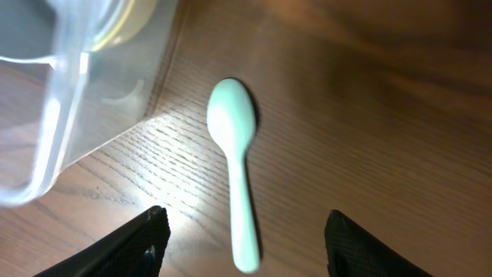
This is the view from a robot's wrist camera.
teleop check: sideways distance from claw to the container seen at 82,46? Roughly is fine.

12 centimeters left or so.

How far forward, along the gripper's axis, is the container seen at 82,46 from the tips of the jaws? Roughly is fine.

That'd be 12 centimeters.

